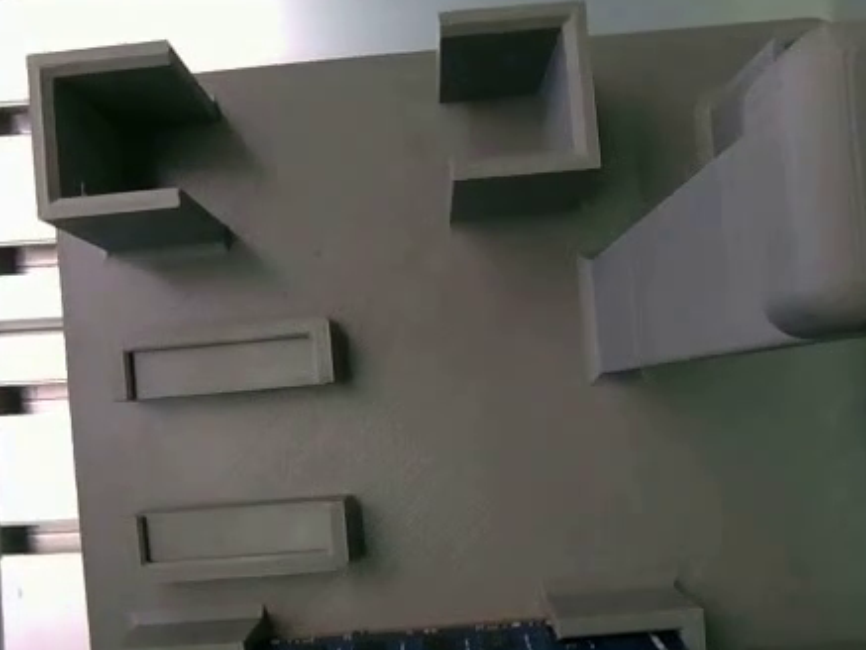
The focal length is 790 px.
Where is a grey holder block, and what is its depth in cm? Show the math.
Position in the image: (108, 104)
Edge pixels: (119, 47), (135, 250)
Apparent span = √((135 - 119)² + (250 - 47)²) = 204 px
Physical span ≈ 5.0 cm
Depth = focal length · physical span / apparent span = 790 · 5.0 / 204 = 19.4 cm
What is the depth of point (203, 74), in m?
0.21
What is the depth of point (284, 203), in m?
0.21
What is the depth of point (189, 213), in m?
0.18
